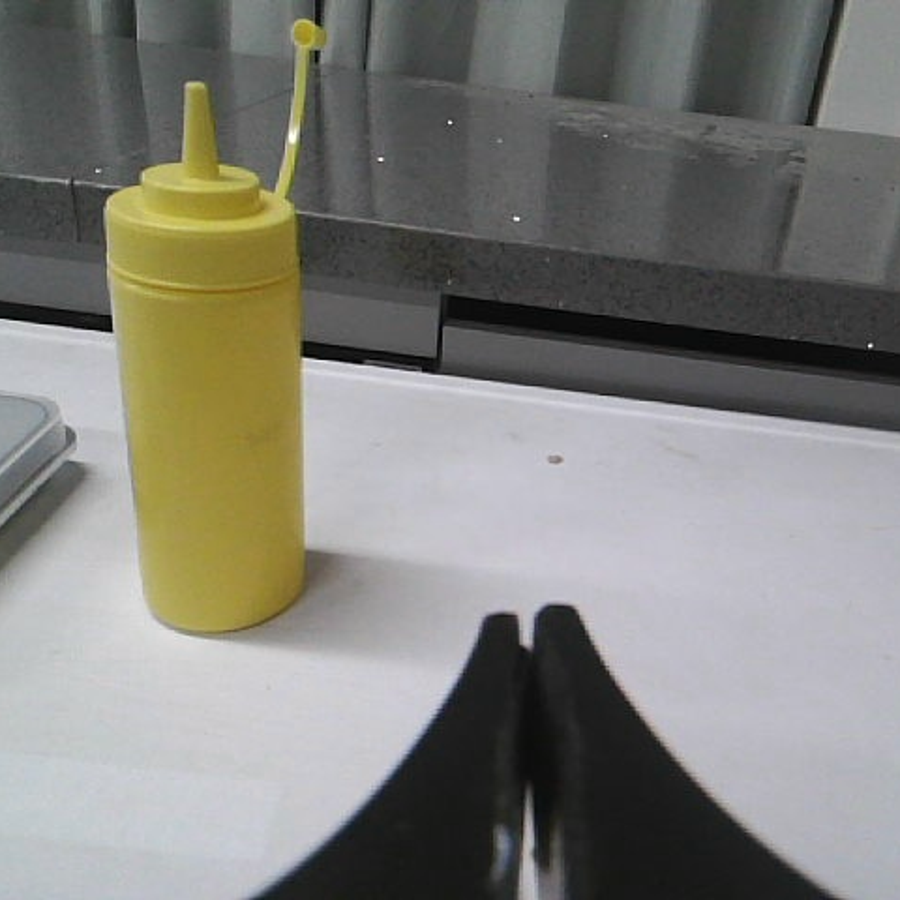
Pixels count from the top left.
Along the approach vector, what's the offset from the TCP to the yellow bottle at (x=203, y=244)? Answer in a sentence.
The forward distance from the fingertips along the approach axis to the yellow bottle at (x=203, y=244) is 19.4 cm.
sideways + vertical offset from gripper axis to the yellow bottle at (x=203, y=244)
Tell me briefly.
Move the gripper 10.7 cm left and 2.3 cm up.
